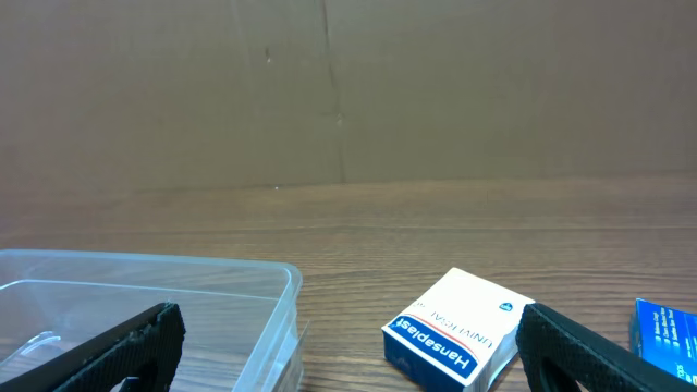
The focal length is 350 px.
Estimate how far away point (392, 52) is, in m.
0.535
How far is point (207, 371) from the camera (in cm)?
30.8
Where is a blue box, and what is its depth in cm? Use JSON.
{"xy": [664, 327], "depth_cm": 26.8}
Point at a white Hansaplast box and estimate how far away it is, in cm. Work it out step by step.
Pixel: (451, 347)
Opposite edges: (402, 312), (512, 357)
Apparent span = √((512 - 402)² + (357 - 312)²) = 119 px
Real span ≈ 9.3 cm
Depth = focal length · real span / apparent span = 350 · 9.3 / 119 = 27.4 cm
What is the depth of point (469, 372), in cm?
24.1
